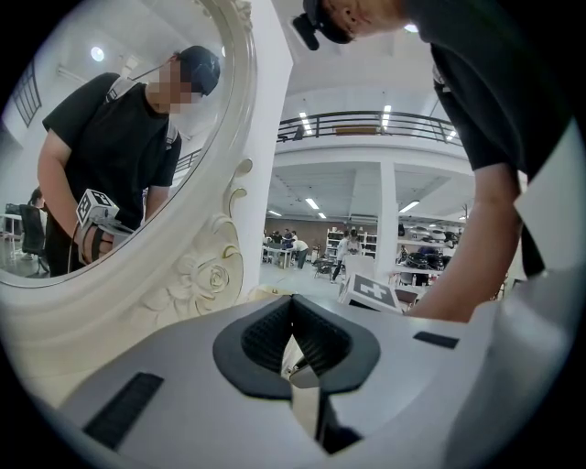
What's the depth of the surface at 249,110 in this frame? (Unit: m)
It's roughly 0.221 meters from the lens.

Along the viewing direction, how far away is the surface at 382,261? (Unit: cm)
Roughly 173.2 centimeters from the viewpoint.

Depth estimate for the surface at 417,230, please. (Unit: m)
Estimated at 1.802 meters.

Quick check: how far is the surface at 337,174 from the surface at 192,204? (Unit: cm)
Looks like 290.6 centimeters.

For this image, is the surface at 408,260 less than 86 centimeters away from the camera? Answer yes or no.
no

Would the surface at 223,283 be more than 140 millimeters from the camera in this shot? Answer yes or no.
yes

